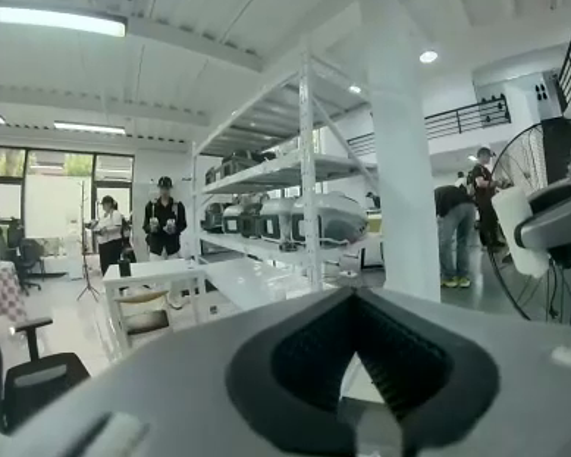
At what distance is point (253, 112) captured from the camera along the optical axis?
136.1 cm

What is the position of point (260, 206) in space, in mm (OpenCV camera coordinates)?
(-168, -143, 1509)

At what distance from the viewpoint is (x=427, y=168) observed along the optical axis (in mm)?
967

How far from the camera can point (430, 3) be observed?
253.7 centimetres

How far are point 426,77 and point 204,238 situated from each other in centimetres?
790.6

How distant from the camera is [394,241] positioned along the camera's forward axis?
1029mm

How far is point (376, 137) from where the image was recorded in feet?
3.342

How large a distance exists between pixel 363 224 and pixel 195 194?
1.869 meters

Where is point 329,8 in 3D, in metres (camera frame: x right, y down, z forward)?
(0.219, -1.649, 1.148)

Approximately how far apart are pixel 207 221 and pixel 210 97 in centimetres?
205.1

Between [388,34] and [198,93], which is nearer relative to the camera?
[388,34]

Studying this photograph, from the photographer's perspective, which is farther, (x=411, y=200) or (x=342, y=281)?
(x=342, y=281)

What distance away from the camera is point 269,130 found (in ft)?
5.617

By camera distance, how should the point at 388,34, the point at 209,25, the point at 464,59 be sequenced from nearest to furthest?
the point at 388,34 < the point at 209,25 < the point at 464,59

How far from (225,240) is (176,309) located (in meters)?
1.968

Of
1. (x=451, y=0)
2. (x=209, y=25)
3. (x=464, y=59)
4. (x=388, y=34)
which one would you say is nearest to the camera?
(x=388, y=34)

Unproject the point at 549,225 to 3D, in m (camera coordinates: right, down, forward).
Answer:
(0.198, 0.012, 0.096)

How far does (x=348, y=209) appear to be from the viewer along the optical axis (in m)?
1.040

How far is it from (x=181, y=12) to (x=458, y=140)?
6.729 m

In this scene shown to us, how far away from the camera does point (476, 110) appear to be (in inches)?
169.52

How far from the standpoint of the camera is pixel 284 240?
1.243 metres

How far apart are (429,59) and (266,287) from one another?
6.864m

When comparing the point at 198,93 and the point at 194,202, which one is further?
the point at 198,93
